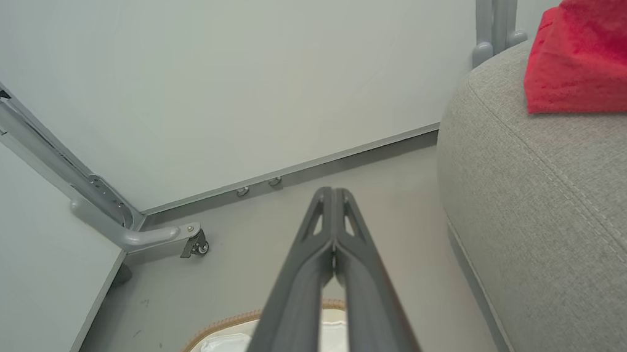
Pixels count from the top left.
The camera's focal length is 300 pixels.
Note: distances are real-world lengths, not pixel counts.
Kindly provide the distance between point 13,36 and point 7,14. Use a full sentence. The real-world distance between point 13,36 and point 7,14 is approximately 4 cm.
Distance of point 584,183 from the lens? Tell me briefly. Point 584,183 lies at roughly 20 cm from the camera.
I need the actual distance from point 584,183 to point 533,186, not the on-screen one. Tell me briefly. The 3D distance between point 584,183 and point 533,186 comes to 4 cm.
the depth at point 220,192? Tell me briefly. The distance between the lens and point 220,192 is 84 cm.
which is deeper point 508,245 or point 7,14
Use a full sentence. Of point 508,245 and point 7,14, the camera is farther from point 7,14.
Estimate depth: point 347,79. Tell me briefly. The camera is separated from point 347,79 by 64 cm.
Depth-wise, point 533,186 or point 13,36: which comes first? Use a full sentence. In this photo, of point 533,186 and point 13,36, the one closer to the camera is point 533,186.
